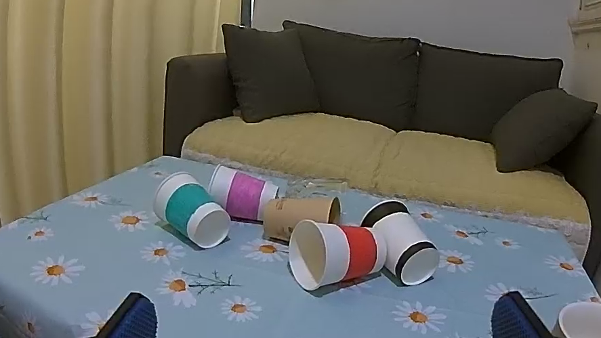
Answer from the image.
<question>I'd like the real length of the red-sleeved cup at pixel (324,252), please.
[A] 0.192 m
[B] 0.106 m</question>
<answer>[B] 0.106 m</answer>
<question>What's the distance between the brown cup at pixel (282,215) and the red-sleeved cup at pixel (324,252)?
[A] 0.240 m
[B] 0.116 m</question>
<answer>[B] 0.116 m</answer>
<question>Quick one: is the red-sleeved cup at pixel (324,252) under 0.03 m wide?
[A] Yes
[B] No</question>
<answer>[B] No</answer>
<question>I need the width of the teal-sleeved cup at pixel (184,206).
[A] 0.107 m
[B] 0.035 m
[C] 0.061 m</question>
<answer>[C] 0.061 m</answer>
